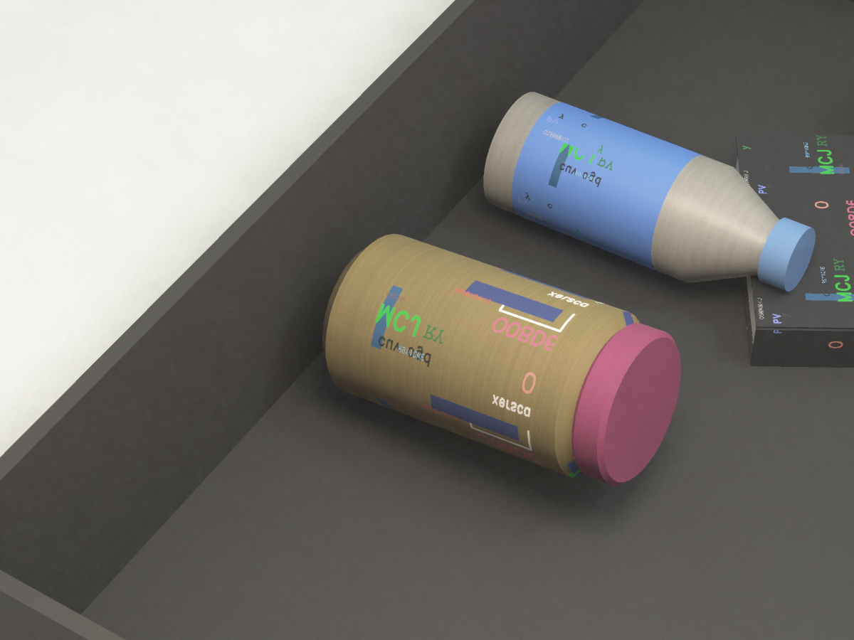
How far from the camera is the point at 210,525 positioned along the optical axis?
1.091 meters

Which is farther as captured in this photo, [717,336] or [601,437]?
[717,336]

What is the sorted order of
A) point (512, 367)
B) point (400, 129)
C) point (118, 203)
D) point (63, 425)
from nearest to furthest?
point (63, 425) → point (512, 367) → point (400, 129) → point (118, 203)

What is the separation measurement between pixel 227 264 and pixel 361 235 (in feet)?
0.378

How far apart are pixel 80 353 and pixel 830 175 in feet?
1.158

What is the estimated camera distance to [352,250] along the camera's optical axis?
1143mm

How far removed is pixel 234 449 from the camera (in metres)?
1.120

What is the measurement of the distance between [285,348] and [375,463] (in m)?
0.063

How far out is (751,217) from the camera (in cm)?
114.1

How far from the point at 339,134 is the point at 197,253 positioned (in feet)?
0.480

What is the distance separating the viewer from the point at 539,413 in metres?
1.042

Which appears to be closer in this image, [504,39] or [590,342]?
[590,342]

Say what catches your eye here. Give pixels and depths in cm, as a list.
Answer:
- jar [502, 359]: 104.9 cm

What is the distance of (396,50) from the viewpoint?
51.34 inches

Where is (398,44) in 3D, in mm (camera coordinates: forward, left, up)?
(1307, 14, 138)

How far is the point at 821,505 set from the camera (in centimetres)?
110.2

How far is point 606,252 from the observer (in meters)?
1.204

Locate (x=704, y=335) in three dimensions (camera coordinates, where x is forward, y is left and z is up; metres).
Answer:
(1.169, -0.124, -0.007)
